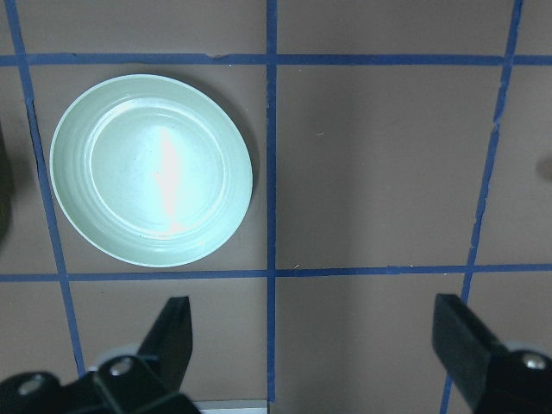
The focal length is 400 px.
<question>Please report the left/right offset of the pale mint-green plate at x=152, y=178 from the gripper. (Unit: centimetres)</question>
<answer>Left 15.4cm.</answer>
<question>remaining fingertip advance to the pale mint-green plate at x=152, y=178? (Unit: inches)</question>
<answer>~10.5in.</answer>
